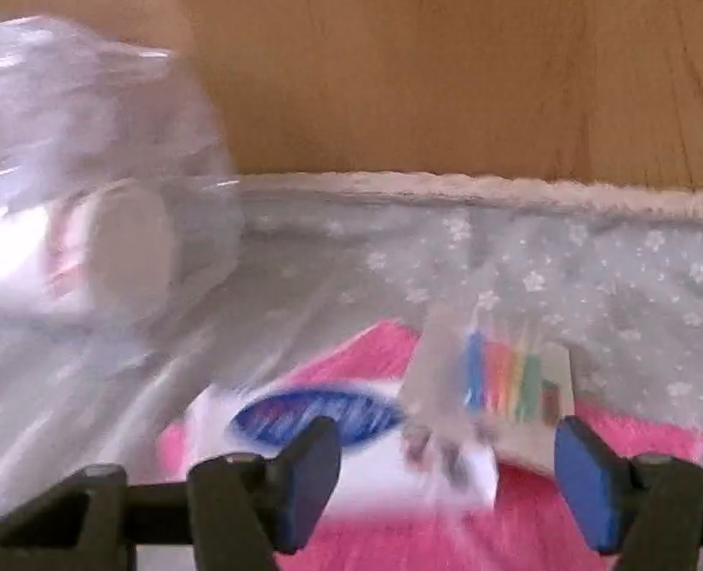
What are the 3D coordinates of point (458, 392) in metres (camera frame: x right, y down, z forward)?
(0.038, 0.039, 0.225)

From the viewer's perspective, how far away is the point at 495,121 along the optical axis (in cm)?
32.9

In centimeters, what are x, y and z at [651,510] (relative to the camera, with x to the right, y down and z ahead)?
(3.9, 3.0, 7.4)

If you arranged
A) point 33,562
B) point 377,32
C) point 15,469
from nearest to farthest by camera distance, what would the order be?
point 33,562
point 15,469
point 377,32

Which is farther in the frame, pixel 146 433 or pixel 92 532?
pixel 146 433

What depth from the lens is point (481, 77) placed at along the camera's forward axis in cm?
31.9

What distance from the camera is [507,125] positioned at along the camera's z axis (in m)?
0.33

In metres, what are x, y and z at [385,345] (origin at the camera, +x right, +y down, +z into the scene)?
(0.015, 0.027, 0.281)

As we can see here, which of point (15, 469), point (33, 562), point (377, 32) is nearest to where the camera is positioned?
point (33, 562)

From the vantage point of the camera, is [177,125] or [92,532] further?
[177,125]

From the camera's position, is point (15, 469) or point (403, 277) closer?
point (15, 469)

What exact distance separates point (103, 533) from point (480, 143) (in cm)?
30.5

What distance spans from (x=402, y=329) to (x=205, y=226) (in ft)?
0.42

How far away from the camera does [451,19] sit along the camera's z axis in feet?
1.00

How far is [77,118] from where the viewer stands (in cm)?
33.6

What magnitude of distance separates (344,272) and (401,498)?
190mm

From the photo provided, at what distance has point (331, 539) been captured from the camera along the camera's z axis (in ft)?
0.59

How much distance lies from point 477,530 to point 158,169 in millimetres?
265

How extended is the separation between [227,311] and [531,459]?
7.48 inches

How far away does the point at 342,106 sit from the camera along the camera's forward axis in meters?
0.35

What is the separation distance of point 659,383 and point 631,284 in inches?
3.61

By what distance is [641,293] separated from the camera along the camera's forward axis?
0.31 m

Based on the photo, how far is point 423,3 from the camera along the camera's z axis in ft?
1.00
